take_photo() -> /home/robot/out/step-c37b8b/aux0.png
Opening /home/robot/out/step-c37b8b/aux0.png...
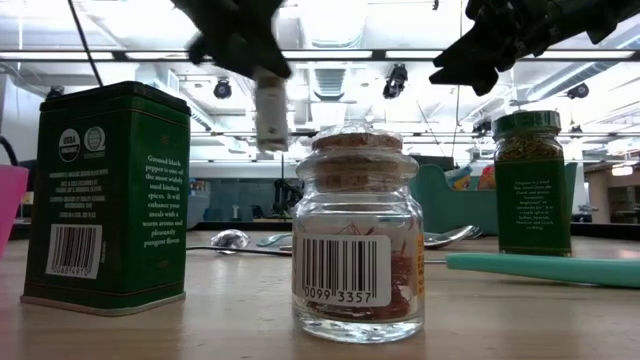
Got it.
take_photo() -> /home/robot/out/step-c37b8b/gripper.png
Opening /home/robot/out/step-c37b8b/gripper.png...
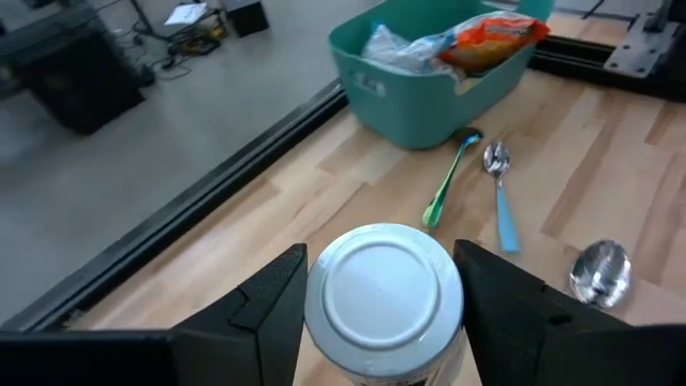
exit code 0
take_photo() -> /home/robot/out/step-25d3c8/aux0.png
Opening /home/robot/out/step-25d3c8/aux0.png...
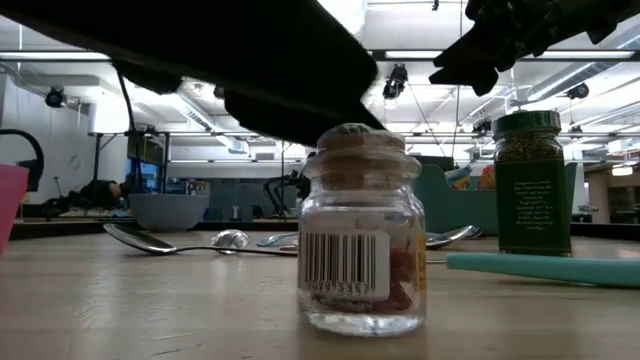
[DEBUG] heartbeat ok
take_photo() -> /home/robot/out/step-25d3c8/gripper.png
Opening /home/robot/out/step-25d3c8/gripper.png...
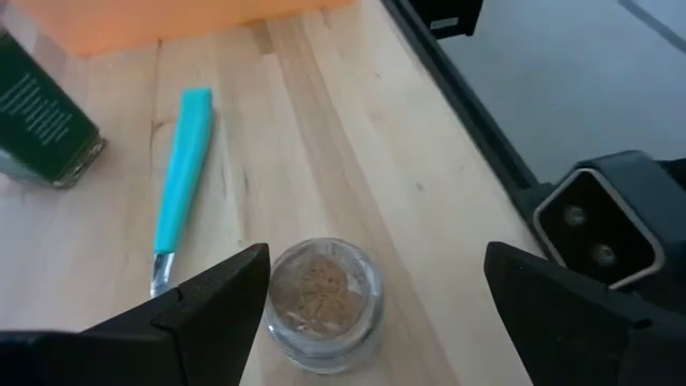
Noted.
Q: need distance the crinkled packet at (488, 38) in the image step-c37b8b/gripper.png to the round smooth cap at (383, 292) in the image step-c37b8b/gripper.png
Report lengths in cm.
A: 40.2 cm.
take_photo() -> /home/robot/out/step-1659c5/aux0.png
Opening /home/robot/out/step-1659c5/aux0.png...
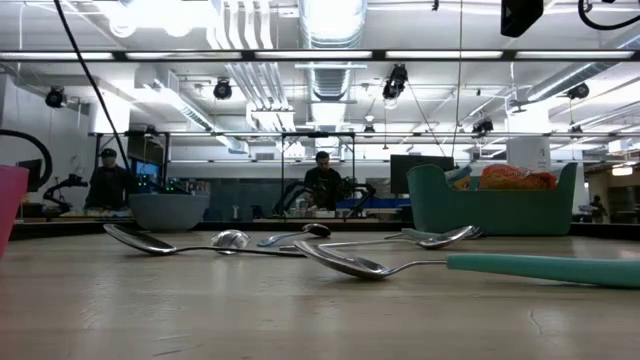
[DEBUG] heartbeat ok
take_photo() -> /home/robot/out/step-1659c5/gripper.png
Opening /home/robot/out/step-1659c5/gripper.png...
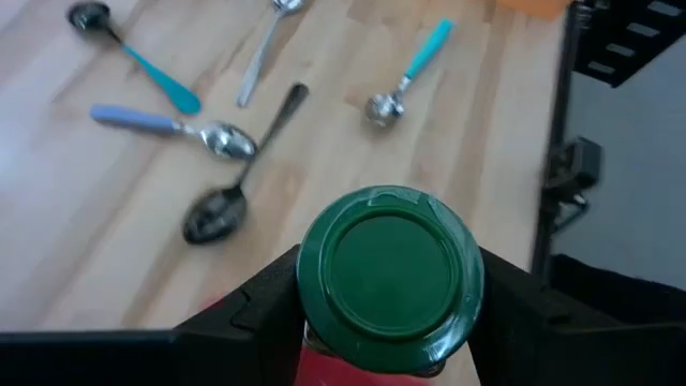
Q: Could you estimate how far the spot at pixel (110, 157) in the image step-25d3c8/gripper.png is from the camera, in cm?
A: 20.4 cm.
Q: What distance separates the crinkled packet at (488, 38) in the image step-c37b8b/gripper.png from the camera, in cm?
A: 39.9 cm.
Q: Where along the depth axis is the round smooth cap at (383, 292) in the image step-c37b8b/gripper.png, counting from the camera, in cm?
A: 9.1 cm.
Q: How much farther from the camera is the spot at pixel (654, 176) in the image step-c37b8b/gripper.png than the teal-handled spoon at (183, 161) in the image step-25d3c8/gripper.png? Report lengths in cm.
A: 17.7 cm.
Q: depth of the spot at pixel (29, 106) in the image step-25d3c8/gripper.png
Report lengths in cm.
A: 16.3 cm.
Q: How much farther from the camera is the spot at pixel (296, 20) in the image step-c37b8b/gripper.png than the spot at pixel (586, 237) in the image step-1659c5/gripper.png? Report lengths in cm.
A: 171.9 cm.
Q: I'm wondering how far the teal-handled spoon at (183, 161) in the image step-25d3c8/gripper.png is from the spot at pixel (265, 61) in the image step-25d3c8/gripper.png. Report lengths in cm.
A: 10.2 cm.
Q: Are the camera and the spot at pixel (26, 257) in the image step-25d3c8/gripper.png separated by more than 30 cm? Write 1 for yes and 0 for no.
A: 0
